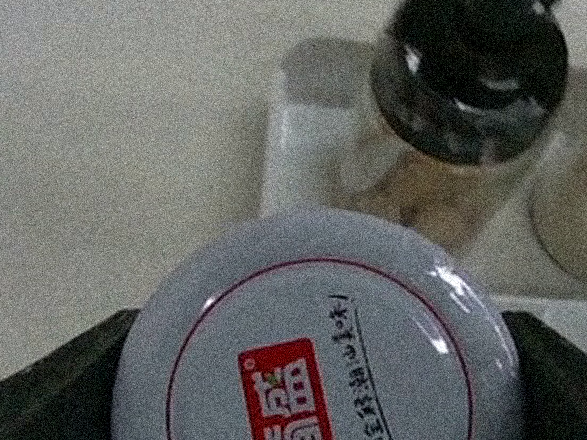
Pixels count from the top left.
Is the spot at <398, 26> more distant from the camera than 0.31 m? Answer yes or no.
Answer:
No
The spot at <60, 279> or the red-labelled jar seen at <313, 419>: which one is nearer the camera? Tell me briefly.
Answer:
Looks like the red-labelled jar seen at <313, 419>.
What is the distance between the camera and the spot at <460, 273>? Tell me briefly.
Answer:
0.124 m from the camera.
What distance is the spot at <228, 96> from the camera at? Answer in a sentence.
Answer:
The spot at <228, 96> sits about 0.360 m away.
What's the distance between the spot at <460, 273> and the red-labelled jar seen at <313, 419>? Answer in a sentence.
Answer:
That's roughly 0.031 m.
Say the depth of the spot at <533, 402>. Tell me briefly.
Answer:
About 0.118 m from the camera.
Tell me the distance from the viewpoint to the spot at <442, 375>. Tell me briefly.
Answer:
Depth: 0.118 m.
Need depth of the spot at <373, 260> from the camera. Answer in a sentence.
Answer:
Its depth is about 0.123 m.
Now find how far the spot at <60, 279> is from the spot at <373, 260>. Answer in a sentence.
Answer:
It comes to 0.225 m.
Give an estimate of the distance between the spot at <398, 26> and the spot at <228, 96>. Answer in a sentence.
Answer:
I get 0.129 m.
